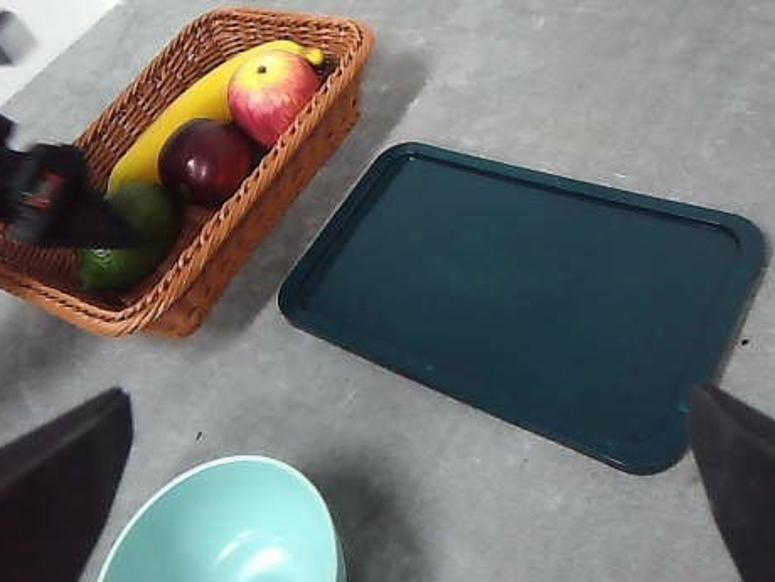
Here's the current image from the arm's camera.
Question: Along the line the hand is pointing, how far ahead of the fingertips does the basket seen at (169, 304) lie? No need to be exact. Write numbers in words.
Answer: Twelve inches

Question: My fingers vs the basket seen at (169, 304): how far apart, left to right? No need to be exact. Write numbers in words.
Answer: Left by six inches

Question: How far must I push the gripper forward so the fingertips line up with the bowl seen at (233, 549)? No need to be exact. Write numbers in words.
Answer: Eight inches

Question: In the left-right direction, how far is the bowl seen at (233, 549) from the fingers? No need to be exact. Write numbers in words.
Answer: Left by four inches

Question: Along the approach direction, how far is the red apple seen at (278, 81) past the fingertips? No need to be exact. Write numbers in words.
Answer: Seventeen inches

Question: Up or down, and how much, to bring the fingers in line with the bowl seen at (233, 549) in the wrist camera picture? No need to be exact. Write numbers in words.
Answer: Down by nine inches

